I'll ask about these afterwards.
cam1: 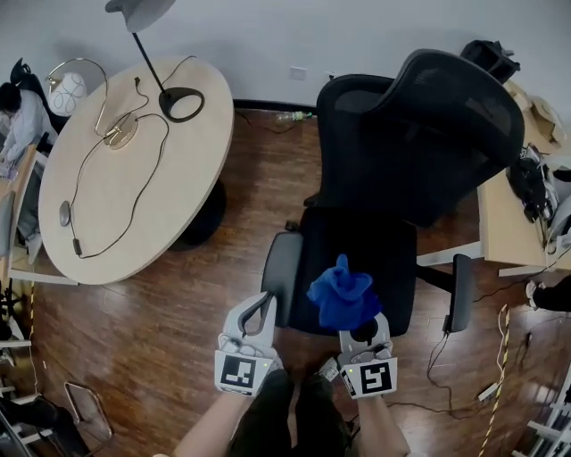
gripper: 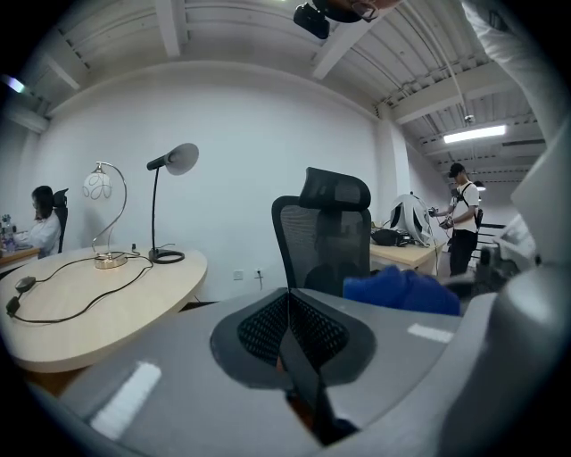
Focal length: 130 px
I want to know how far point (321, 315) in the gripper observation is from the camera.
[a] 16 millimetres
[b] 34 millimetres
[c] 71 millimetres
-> c
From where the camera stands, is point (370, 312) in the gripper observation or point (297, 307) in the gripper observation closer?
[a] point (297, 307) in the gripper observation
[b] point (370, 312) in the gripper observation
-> b
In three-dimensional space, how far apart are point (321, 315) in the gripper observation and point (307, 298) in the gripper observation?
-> 20 millimetres.
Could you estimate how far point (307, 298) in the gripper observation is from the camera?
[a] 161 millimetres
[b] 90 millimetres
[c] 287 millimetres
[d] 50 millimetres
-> b
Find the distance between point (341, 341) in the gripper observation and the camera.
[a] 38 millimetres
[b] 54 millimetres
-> b
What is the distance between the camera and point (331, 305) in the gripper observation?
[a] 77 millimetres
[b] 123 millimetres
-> a
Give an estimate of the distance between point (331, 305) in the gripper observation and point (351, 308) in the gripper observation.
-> 13 millimetres.
